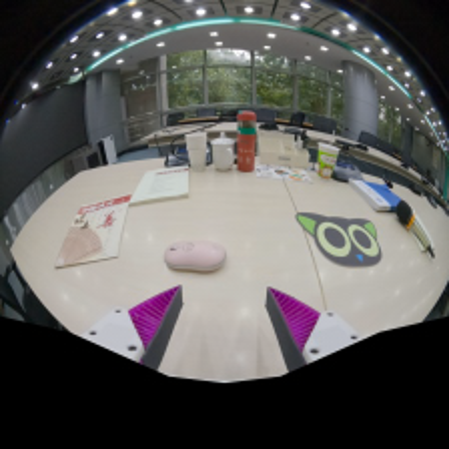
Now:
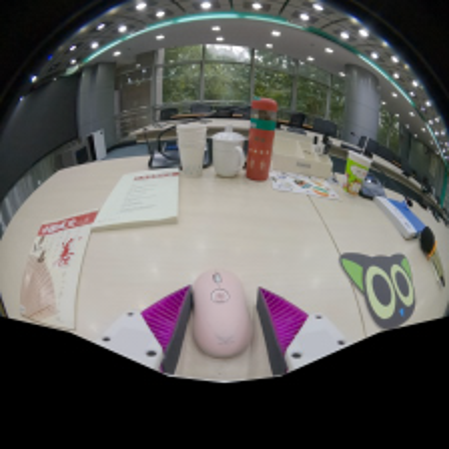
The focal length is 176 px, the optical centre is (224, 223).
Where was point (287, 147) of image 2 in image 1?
[271, 145]
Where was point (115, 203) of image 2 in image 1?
[144, 189]
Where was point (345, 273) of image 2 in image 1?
[299, 224]
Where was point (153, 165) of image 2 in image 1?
[168, 164]
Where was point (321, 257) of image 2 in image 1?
[281, 214]
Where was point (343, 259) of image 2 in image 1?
[299, 215]
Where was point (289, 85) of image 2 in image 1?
[291, 84]
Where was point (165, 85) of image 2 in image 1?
[170, 89]
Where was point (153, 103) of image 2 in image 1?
[159, 108]
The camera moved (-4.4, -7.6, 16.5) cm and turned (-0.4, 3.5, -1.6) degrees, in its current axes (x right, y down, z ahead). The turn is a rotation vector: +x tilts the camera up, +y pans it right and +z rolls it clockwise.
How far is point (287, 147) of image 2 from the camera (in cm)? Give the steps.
In image 1: (271, 145)
Lens distortion: too large to triangulate
Estimated depth ~ 52.7 cm
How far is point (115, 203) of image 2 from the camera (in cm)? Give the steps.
In image 1: (144, 189)
Lens distortion: too large to triangulate
Estimated depth ~ 32.8 cm
